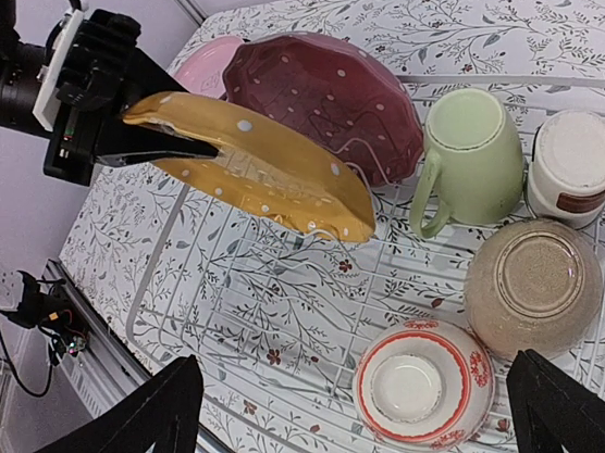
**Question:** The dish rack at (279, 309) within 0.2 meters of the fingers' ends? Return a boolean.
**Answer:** False

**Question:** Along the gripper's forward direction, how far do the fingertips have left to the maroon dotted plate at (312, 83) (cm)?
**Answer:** Ignoring sideways offset, the maroon dotted plate at (312, 83) is ahead of the fingertips along the approach axis by 25.0 centimeters.

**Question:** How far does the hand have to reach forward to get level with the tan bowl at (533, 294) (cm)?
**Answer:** The axial distance from the jaws to the tan bowl at (533, 294) is 10.0 centimeters.

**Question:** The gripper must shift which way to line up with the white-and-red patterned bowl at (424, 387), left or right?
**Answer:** Aligning the TCP with the white-and-red patterned bowl at (424, 387) requires a shift to the right.

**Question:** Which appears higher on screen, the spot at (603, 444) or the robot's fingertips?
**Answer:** The robot's fingertips are higher in the photo.

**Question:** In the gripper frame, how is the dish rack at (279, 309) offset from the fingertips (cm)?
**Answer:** The fingertips will meet the dish rack at (279, 309) after a gripper-frame move of 7.6 centimeters left, 18.8 centimeters down and 22.5 centimeters forward.

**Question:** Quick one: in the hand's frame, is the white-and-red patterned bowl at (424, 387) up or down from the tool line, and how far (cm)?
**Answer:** For the arm to point straight at the white-and-red patterned bowl at (424, 387), its up/down shift in the tool frame is 11.7 centimeters down.

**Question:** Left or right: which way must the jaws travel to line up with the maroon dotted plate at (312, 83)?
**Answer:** In the photo, the maroon dotted plate at (312, 83) is found to the left of the gripper.

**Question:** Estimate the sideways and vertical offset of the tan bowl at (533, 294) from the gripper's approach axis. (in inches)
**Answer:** The alignment correction needed for the tan bowl at (533, 294) in the gripper's own frame is 4.6 inches right and 2.5 inches down.

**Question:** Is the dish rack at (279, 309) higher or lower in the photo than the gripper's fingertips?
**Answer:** In the photo, the dish rack at (279, 309) appears higher than the gripper's fingertips.

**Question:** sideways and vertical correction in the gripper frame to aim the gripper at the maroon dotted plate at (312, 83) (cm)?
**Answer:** Aligning the claw with the maroon dotted plate at (312, 83) in the tool frame takes 3.2 centimeters left and 4.0 centimeters up.

